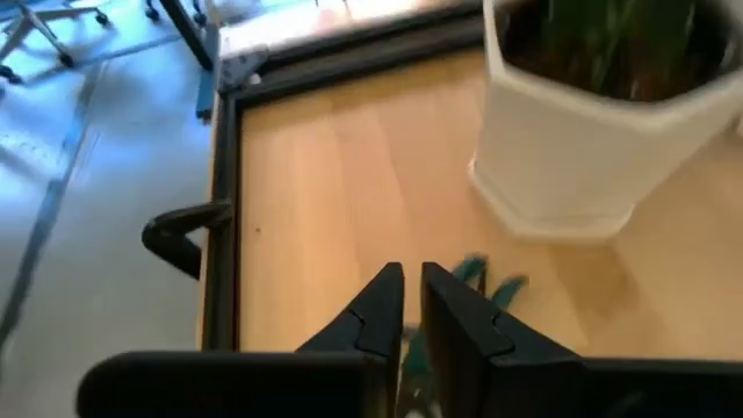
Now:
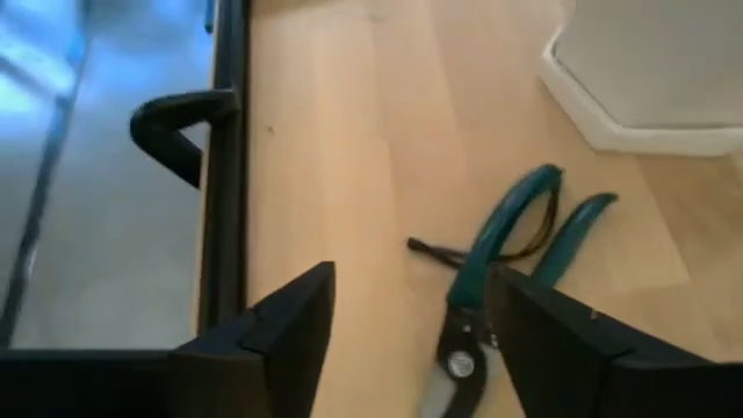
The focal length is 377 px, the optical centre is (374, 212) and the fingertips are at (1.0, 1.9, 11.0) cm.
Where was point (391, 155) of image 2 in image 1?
[357, 246]
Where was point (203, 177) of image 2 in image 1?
[203, 268]
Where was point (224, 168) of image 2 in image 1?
[221, 260]
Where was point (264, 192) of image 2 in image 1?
[254, 280]
